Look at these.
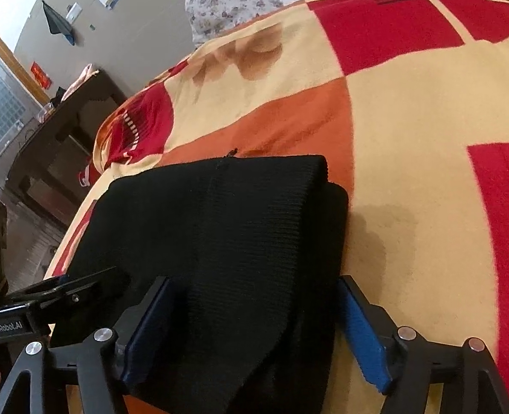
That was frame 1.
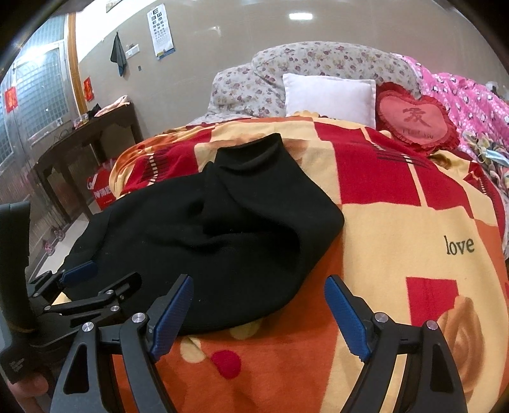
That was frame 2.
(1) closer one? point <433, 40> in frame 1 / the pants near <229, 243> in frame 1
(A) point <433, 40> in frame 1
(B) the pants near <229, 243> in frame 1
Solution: B
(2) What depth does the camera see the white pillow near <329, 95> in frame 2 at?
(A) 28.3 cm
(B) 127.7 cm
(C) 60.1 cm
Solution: C
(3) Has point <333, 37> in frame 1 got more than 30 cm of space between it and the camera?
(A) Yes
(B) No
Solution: B
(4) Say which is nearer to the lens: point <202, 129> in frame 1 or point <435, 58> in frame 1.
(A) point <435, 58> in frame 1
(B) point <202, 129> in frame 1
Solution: A
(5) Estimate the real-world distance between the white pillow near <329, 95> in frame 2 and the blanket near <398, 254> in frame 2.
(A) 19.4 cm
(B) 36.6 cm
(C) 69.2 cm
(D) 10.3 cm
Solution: C
